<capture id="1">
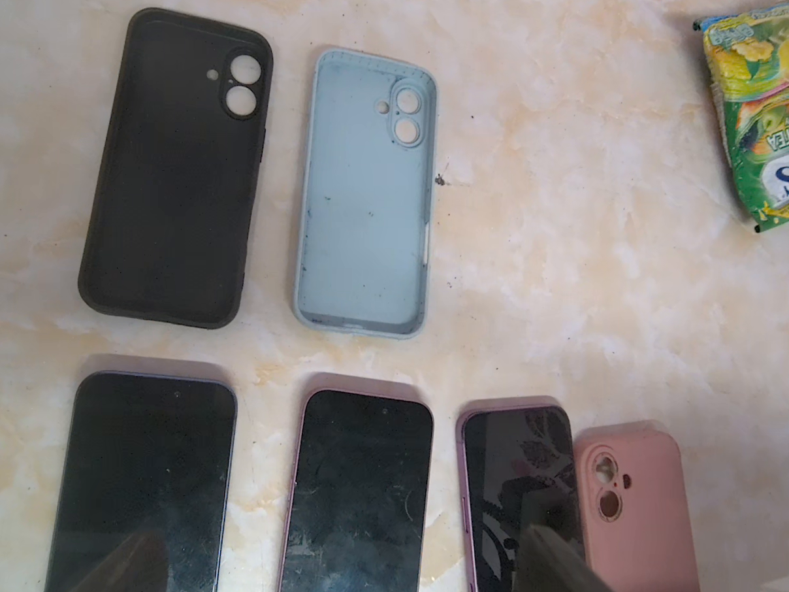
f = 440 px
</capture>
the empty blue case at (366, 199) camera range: 251 millimetres.
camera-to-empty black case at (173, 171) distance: 222 millimetres.
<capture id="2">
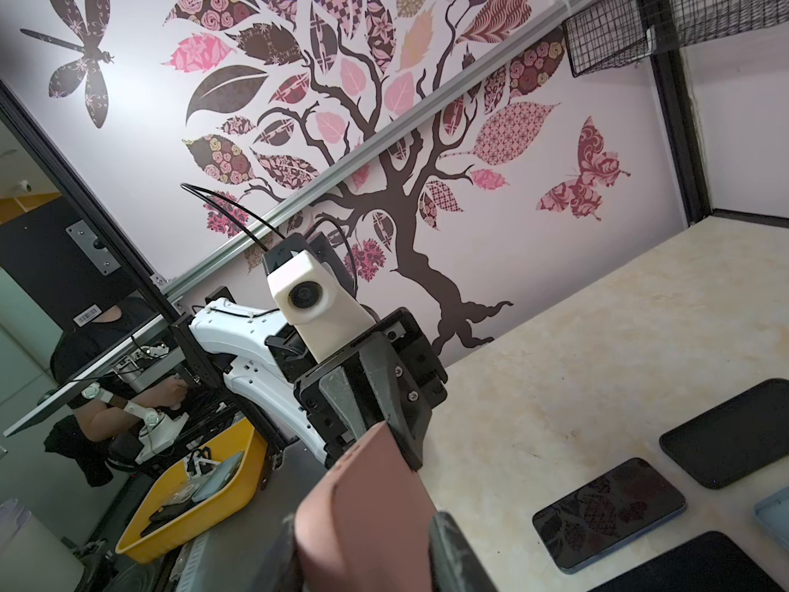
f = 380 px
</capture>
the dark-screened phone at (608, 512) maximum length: 146 millimetres.
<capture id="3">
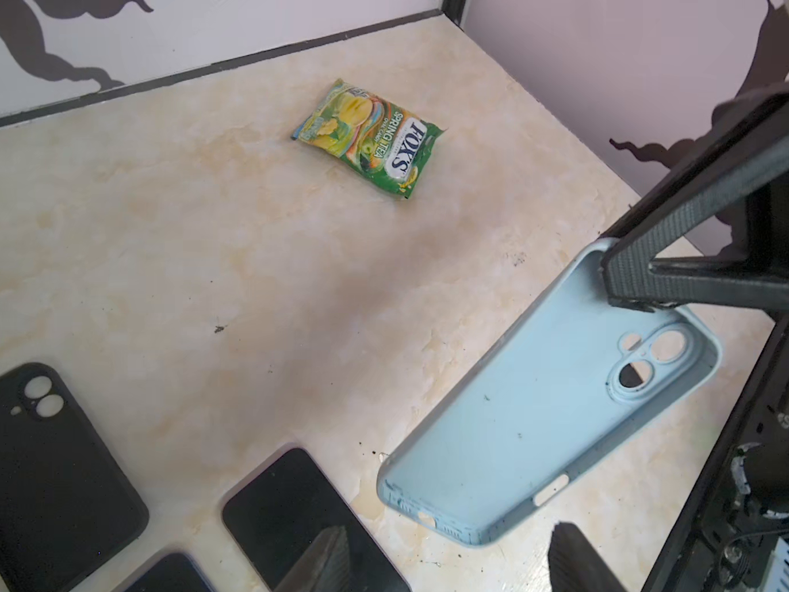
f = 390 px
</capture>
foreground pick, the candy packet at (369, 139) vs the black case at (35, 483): The black case.
